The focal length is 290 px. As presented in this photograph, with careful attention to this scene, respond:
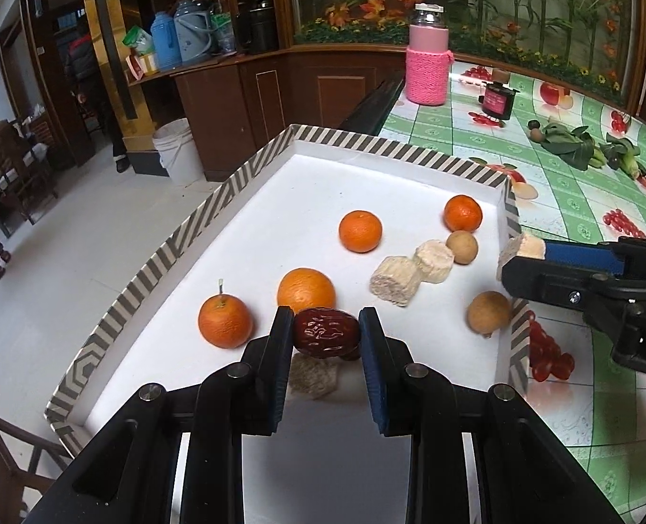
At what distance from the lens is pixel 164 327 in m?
0.170

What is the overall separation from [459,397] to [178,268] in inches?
7.27

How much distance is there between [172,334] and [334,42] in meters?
1.382

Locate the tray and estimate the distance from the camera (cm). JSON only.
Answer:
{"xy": [395, 148], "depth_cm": 25.5}

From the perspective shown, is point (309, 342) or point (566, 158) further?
point (566, 158)

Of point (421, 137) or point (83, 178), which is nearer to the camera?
point (421, 137)

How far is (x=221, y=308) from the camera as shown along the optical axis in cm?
14.8

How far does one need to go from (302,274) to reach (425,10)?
1.530ft

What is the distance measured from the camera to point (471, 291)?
185 mm

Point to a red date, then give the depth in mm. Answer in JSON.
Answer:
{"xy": [325, 332], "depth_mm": 111}

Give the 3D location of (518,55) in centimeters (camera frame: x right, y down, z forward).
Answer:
(87.1, -90.3, 83.2)

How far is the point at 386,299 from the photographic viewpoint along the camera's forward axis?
185 millimetres

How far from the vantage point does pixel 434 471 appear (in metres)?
0.046

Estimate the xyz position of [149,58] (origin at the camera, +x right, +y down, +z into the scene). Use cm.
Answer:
(-98.3, -112.7, 113.3)

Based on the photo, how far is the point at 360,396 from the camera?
0.479 feet

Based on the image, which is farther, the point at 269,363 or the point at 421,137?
the point at 421,137

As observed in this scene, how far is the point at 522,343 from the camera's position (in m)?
0.126

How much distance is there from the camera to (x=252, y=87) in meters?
1.184

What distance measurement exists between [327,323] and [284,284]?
0.055 metres
